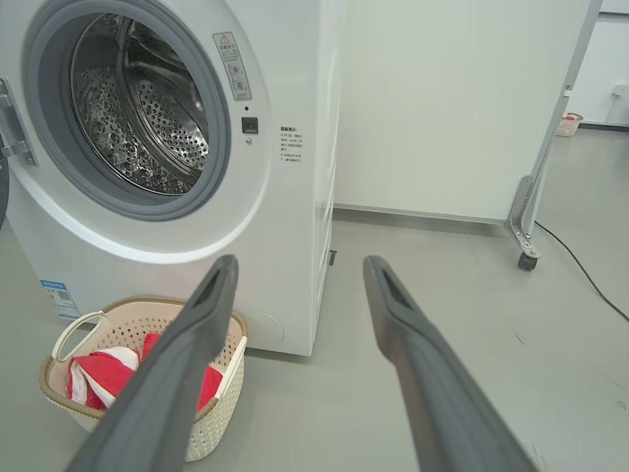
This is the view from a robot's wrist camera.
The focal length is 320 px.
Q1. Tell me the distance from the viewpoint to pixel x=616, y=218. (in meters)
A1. 1.262 meters, roughly.

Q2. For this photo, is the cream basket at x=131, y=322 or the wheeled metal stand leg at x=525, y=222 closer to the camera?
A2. The cream basket is closer to the camera.

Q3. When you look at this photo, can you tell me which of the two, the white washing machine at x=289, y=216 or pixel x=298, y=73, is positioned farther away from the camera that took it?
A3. That's the white washing machine at x=289, y=216.

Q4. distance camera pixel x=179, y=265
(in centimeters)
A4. 51.8 centimeters from the camera.

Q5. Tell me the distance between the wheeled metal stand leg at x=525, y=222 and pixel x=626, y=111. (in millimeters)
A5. 2715 millimeters or so.

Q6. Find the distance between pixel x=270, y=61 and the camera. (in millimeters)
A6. Estimated at 379 millimeters.

